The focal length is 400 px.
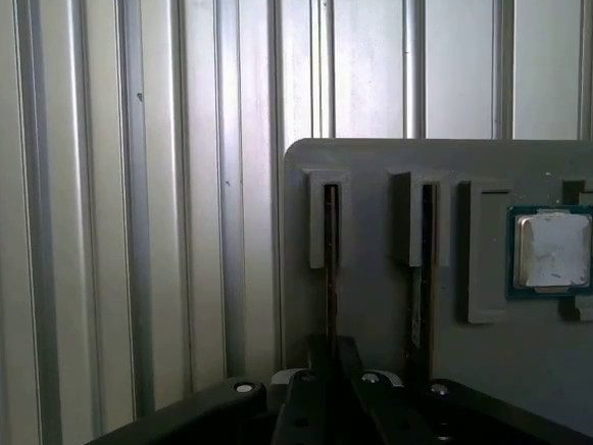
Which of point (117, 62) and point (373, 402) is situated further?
point (117, 62)

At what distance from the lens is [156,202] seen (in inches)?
6.59

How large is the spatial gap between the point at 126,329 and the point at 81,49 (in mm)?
116

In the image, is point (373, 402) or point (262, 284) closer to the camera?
point (373, 402)

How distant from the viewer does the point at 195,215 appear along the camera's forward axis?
169mm

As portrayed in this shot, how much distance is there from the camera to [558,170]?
6.44 inches

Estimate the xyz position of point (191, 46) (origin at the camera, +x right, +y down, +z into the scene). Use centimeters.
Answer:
(-4.3, -7.2, 16.5)

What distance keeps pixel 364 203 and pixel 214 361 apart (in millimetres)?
92

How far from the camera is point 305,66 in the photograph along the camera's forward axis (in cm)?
16.7

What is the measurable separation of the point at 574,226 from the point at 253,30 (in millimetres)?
150

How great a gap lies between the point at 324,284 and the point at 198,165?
0.071 metres

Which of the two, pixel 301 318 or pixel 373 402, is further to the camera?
pixel 301 318

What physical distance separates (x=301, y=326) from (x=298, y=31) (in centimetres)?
12.1

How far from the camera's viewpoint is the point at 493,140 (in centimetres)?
16.5

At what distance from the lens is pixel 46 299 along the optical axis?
16.8 centimetres

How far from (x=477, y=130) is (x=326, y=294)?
9.5cm

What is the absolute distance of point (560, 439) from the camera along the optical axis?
7.9 centimetres

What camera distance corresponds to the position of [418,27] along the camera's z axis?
0.168 metres

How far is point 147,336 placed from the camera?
0.171 metres

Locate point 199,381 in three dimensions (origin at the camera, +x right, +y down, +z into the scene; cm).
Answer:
(-4.2, 6.8, 17.2)

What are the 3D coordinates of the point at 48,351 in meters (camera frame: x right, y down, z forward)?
(-0.104, 0.054, 0.169)
